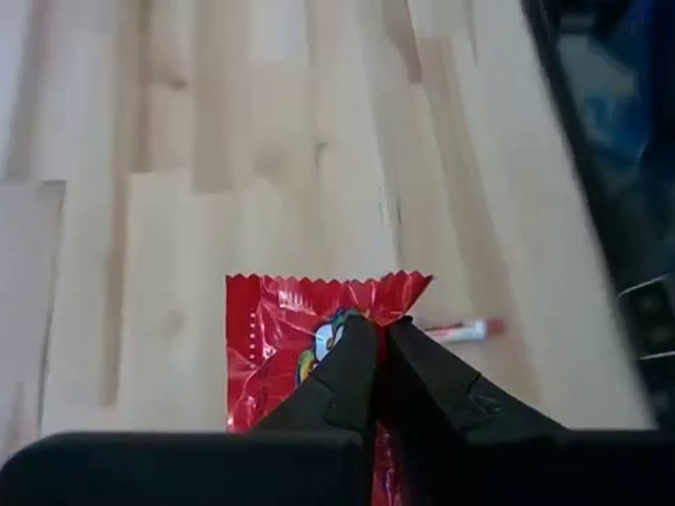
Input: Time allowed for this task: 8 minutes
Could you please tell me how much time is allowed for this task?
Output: The time allowed for this task is 8 minutes.
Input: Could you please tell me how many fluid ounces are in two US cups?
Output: There are 16 US fluid ounces in two US cups.
Input: Would you say the point at (425, 477) or the red candy packet at (287, 350) is farther from the camera?
Output: In terms of distance to the camera, between the point at (425, 477) and the red candy packet at (287, 350) the larger belongs to the red candy packet at (287, 350).
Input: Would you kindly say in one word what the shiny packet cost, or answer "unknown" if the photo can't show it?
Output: Unknown
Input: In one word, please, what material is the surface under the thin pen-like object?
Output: Wood
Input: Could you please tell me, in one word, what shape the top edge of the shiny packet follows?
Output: Zigzag
